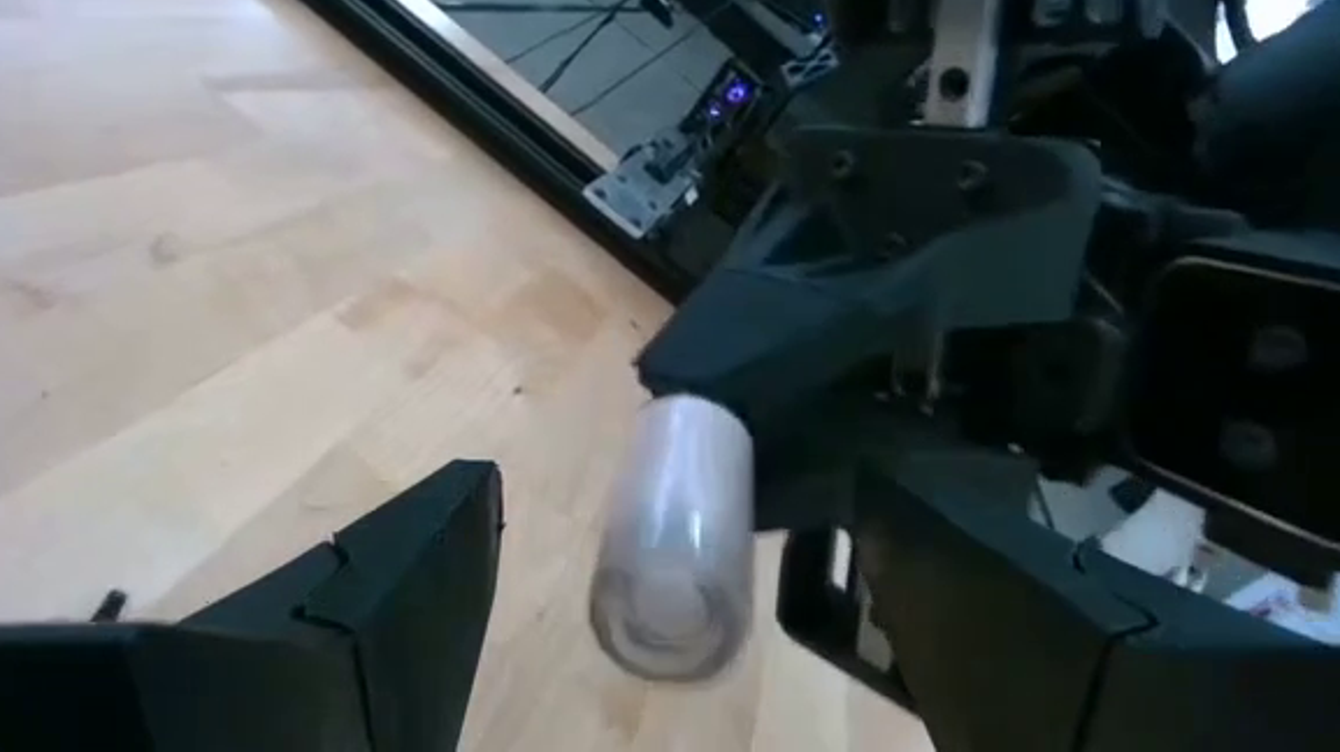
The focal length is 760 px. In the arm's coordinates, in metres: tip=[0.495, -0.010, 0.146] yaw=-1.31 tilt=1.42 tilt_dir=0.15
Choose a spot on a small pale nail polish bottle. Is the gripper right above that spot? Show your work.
Small pale nail polish bottle: pixel (674, 532)
Going straight down, the gripper lands at: (675, 472)
Gap right in the picture ≈ -0.006 m
Gap up in the picture ≈ -0.020 m
Picture right, in the arm's axes = (cos(yaw), sin(yaw)) = (cos(-1.31), sin(-1.31)) = (0.258, -0.966)
Picture up, in the arm's axes = (-sin(yaw), cos(yaw)) = (0.966, 0.258)
Move = gap right × picture right + gap up × picture up = -0.006 × (0.258, -0.966) + (-0.020) × (0.966, 0.258) = (-0.021, 0.001) m
New position = tip + move = (0.495, -0.010) + (-0.021, 0.001) = (0.474, -0.009) m
Distance to move = √((-0.021)² + 0.001²) = 0.021 m
Lined up (within 0.02 m)? 0.021 ≥ 0.02, so no
